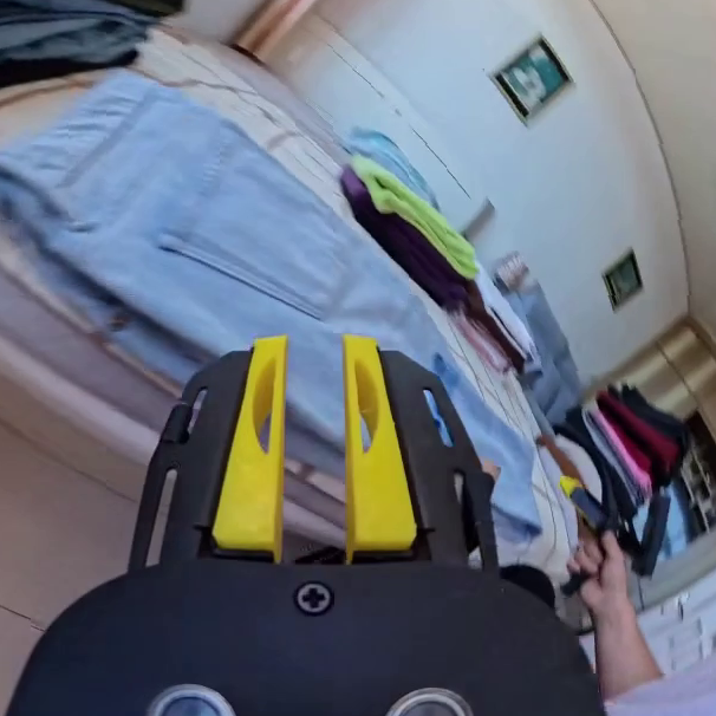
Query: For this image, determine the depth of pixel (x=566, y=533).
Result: Approximately 112.1 cm
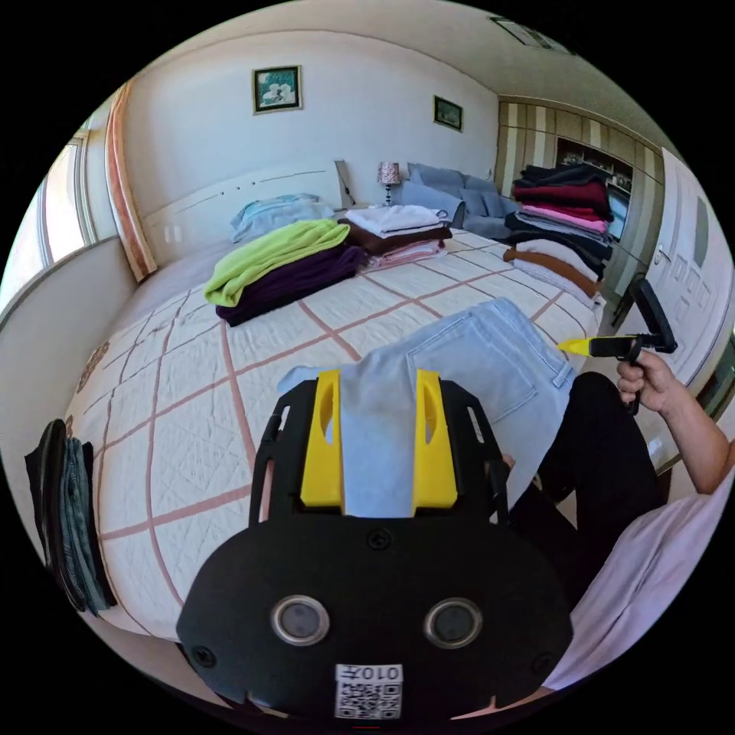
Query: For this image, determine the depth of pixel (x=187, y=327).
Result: Approximately 62.2 cm
